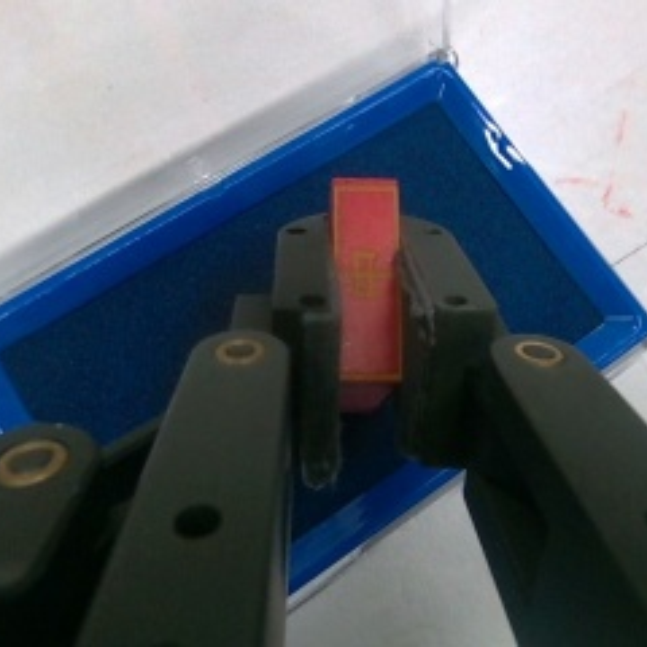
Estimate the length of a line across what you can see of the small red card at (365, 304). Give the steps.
Real size ≈ 4.2 cm
Edges: (365, 179), (365, 411)
Size in pixels = 411 - 179 = 232 px
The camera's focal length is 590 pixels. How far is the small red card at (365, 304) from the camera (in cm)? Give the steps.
Depth = focal length * real size / size in pixels = 590 * 4.2 / 232 = 10.7 cm
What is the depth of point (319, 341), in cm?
8.5
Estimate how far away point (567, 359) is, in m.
0.079
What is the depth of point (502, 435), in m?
0.077
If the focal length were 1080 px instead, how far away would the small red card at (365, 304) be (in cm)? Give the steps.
Depth = focal length * real size / size in pixels = 1080 * 4.2 / 232 = 19.6 cm
